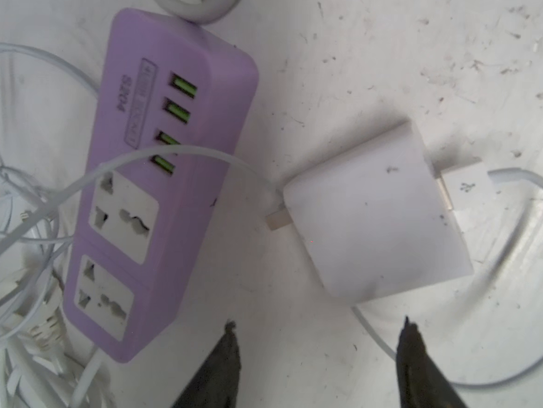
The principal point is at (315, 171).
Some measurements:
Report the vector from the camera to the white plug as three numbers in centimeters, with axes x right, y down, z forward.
(2.1, 1.6, 10.5)
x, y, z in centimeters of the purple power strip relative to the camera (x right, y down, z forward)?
(-6.4, 1.0, 13.0)
